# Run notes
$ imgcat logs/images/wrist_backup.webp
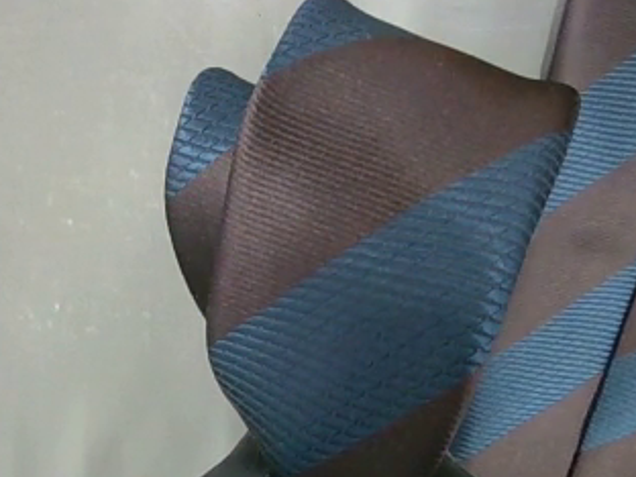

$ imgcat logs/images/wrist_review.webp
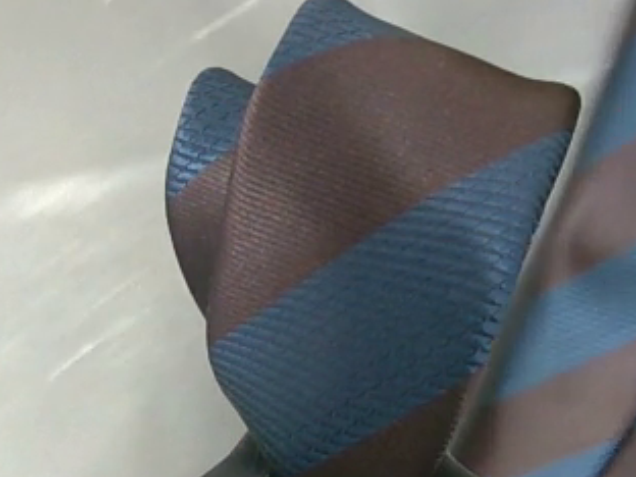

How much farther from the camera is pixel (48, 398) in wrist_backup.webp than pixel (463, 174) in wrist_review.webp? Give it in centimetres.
11.4
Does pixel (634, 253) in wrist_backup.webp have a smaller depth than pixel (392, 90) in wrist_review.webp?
No
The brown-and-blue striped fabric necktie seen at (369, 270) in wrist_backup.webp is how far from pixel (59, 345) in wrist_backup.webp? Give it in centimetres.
13.5
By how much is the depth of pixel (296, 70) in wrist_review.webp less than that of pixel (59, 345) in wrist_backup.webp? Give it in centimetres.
10.6
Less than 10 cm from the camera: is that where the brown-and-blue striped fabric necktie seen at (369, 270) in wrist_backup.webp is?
Yes
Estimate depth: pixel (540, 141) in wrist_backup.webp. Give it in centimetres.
8.3
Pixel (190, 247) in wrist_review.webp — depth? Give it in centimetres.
10.3
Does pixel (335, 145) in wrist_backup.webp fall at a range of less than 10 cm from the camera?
Yes
